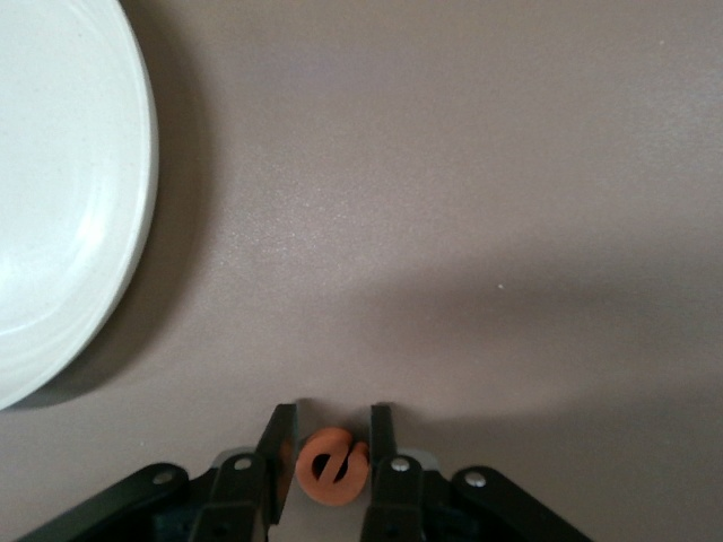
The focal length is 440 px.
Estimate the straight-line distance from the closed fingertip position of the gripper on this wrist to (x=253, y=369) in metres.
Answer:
0.04

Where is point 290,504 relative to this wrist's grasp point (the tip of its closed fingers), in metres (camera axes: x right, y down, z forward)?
(-0.017, 0.029, 0.003)

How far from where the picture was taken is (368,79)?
0.16 m

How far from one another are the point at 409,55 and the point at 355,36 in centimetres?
2.2

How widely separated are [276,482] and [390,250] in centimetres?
8.4

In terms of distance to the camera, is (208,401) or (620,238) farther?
(208,401)

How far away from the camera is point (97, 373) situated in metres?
0.18

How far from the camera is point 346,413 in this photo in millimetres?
163

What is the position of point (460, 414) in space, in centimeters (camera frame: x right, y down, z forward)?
(3.4, 5.1, 15.7)

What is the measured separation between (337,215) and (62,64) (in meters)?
0.12

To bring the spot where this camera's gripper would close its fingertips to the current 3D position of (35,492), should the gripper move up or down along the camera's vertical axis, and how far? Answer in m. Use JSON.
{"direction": "down", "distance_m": 0.034}

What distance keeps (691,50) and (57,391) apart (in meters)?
0.27

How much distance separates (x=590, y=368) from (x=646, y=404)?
0.071ft

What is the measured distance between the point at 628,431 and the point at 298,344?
0.12 metres

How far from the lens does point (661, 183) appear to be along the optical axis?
0.15 metres

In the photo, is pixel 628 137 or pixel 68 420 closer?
pixel 628 137

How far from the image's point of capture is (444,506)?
0.349 ft

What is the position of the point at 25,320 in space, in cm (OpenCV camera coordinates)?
(-13.8, 1.9, 17.6)

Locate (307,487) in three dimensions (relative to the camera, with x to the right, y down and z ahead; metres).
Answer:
(-0.019, 0.073, 0.149)

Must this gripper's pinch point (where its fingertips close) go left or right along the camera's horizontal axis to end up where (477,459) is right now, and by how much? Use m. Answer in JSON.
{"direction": "right", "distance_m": 0.051}

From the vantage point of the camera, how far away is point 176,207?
0.17 m

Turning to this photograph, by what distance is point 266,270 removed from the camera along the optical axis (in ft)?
0.55

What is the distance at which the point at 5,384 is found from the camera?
0.545 feet

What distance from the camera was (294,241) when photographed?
165 millimetres

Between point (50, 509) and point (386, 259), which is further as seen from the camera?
point (50, 509)
